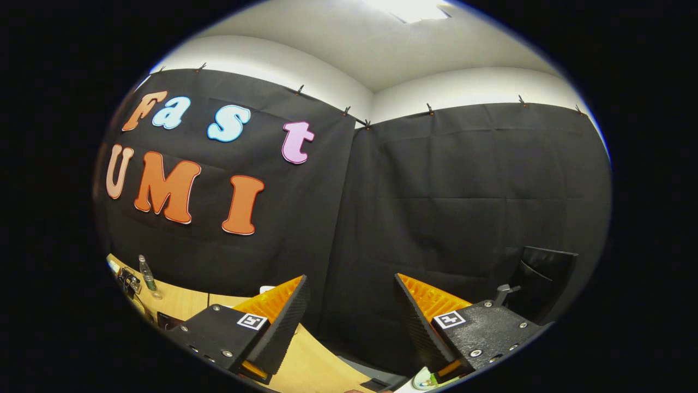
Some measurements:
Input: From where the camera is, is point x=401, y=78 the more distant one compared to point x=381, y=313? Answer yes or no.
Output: Yes.
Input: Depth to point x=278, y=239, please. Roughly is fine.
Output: Seen from the camera, point x=278, y=239 lies at a depth of 34 inches.
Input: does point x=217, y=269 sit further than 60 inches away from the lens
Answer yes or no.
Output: No.
